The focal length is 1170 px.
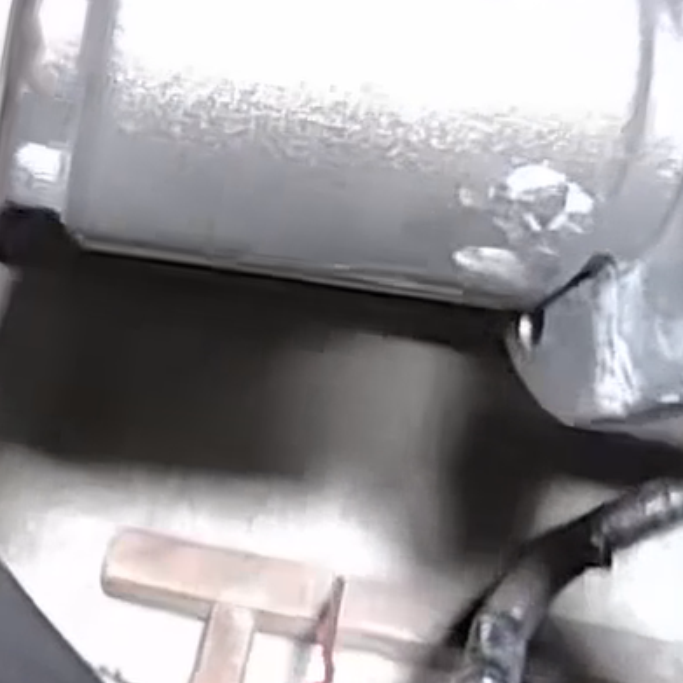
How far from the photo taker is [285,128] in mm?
263

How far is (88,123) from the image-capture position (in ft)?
0.86

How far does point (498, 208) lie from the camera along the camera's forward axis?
0.28m

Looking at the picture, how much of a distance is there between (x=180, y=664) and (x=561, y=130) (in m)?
0.47

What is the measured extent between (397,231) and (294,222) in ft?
0.08

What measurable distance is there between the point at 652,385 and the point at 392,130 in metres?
0.10

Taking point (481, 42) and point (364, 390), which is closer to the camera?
point (481, 42)

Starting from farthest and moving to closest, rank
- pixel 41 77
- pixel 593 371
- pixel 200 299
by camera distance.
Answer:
pixel 200 299
pixel 593 371
pixel 41 77

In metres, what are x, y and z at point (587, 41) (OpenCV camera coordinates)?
(0.058, -0.071, 0.272)

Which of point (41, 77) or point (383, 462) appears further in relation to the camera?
point (383, 462)

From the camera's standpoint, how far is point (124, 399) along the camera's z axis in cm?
66.7

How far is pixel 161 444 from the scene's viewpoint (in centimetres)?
67.0

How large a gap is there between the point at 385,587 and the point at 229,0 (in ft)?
1.53

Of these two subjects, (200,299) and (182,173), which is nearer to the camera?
(182,173)

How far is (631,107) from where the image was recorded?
0.919ft

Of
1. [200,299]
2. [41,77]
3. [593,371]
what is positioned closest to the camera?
[41,77]

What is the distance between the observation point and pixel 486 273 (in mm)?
301

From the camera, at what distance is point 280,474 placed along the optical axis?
66.9 centimetres

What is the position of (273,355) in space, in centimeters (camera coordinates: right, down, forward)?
(-3.8, 0.7, 65.7)

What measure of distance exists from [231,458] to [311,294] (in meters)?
0.10

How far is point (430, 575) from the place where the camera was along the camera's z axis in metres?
0.67

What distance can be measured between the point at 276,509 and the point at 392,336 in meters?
0.12

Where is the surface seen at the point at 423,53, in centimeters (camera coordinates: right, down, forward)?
(1.9, -6.6, 26.3)
